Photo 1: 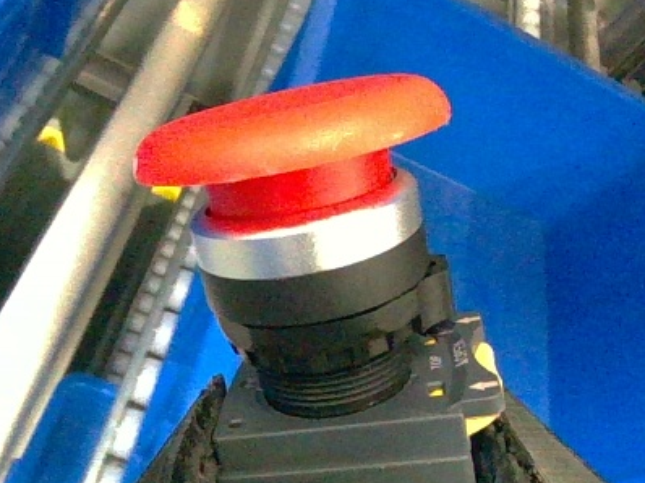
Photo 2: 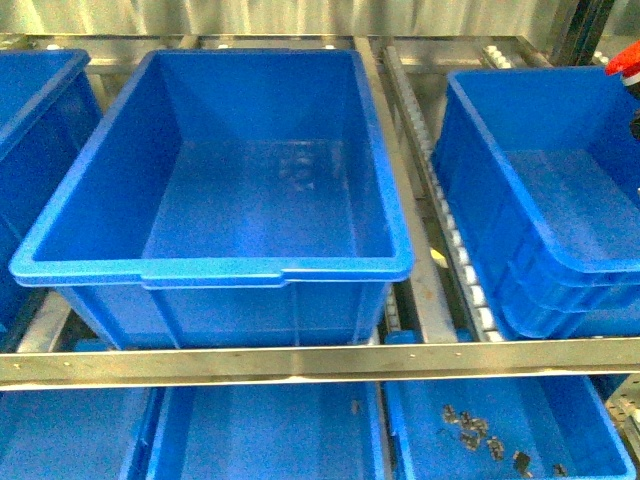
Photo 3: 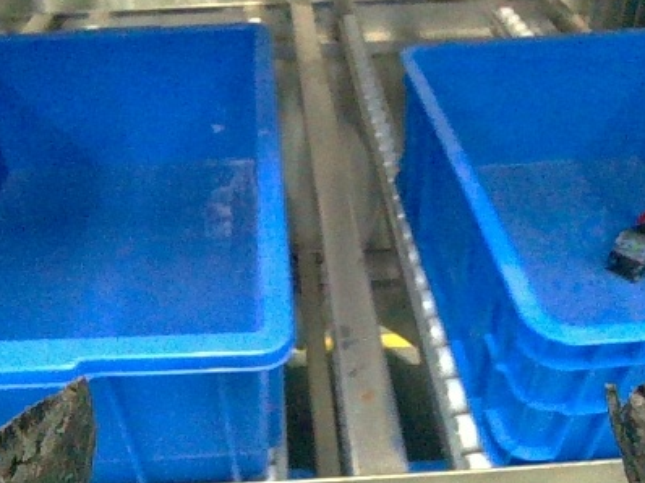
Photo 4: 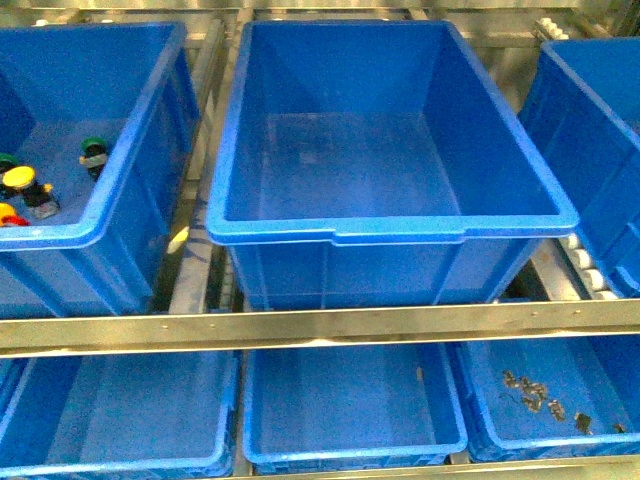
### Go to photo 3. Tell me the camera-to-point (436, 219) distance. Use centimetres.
~59.3 cm

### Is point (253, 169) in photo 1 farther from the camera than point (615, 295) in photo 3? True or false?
false

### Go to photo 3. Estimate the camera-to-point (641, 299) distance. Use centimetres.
~63.6 cm

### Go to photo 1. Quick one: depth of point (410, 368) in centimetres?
~8.2 cm

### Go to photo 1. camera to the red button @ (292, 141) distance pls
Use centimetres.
~6.7 cm

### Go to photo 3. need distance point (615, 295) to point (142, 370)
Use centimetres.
~48.0 cm

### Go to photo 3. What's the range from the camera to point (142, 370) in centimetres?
~36.1 cm

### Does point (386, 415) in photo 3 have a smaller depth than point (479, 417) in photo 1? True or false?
false

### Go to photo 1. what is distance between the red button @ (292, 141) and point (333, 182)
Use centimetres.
~0.8 cm

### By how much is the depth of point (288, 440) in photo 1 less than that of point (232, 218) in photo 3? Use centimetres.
66.9 cm

